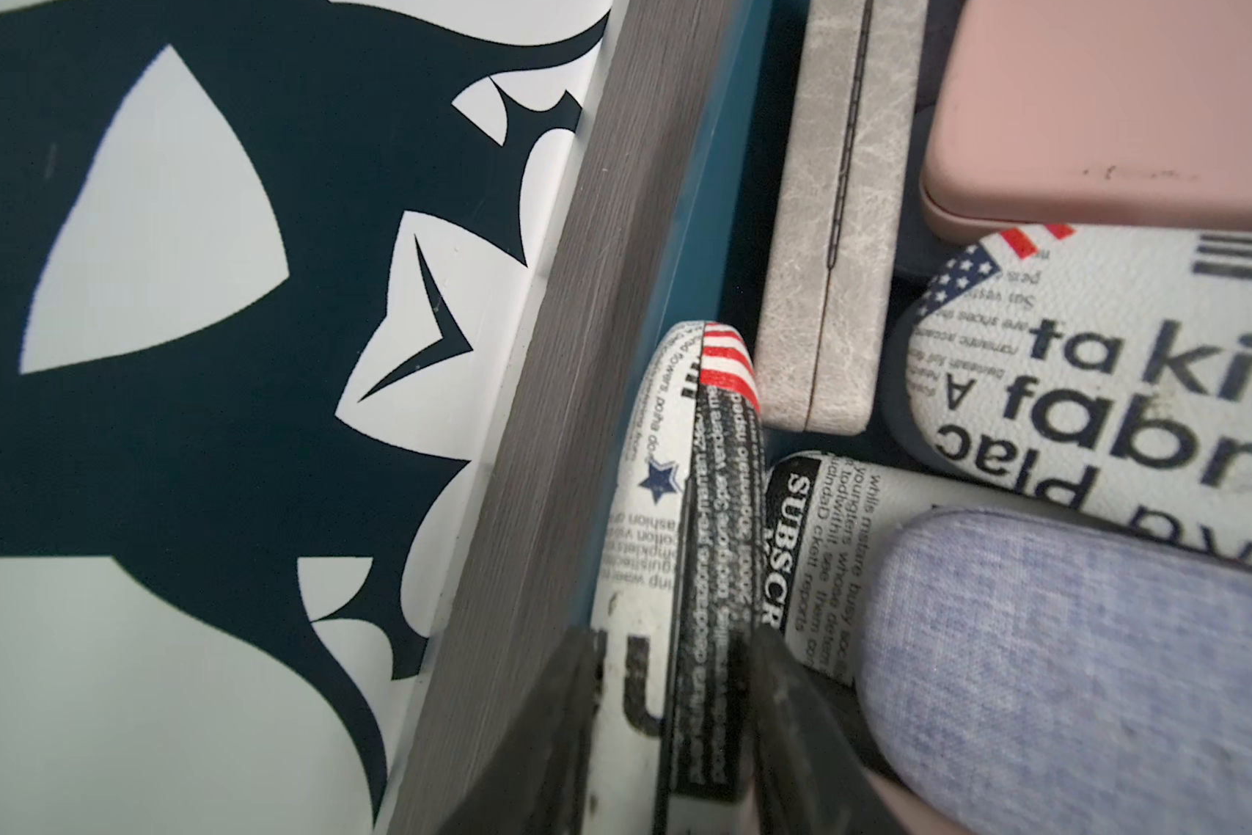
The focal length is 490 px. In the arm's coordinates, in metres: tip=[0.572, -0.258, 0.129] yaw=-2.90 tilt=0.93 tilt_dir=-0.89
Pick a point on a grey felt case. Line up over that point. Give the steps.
Grey felt case: at (848, 145)
Where the gripper would land: (663, 656)
Offset right in the picture: about 0.043 m
Offset up in the picture: about 0.118 m
Picture right, in the arm's axes = (cos(yaw), sin(yaw)) = (cos(-2.90), sin(-2.90)) = (-0.971, -0.239)
Picture up, in the arm's axes = (-sin(yaw), cos(yaw)) = (0.239, -0.971)
Move = offset right * picture right + offset up * picture up = 0.043 * (-0.971, -0.239) + 0.118 * (0.239, -0.971) = (-0.014, -0.125) m
Target = tip + move = (0.572, -0.258) + (-0.014, -0.125) = (0.558, -0.383) m
Distance to move = sqrt((-0.014)^2 + (-0.125)^2) = 0.126 m
Lined up before the move (within 0.02 m)? 0.126 >= 0.02, so no
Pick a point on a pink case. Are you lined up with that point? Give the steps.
Pink case: at (1146, 93)
Where the gripper would land: (663, 656)
Offset right in the picture: about 0.105 m
Offset up in the picture: about 0.108 m
Picture right, in the arm's axes = (cos(yaw), sin(yaw)) = (cos(-2.90), sin(-2.90)) = (-0.971, -0.239)
Picture up, in the arm's axes = (-sin(yaw), cos(yaw)) = (0.239, -0.971)
Move = offset right * picture right + offset up * picture up = 0.105 * (-0.971, -0.239) + 0.108 * (0.239, -0.971) = (-0.076, -0.130) m
Target = tip + move = (0.572, -0.258) + (-0.076, -0.130) = (0.496, -0.388) m
Distance to move = sqrt((-0.076)^2 + (-0.130)^2) = 0.151 m
Lined up (within 0.02 m)? 0.151 >= 0.02, so no
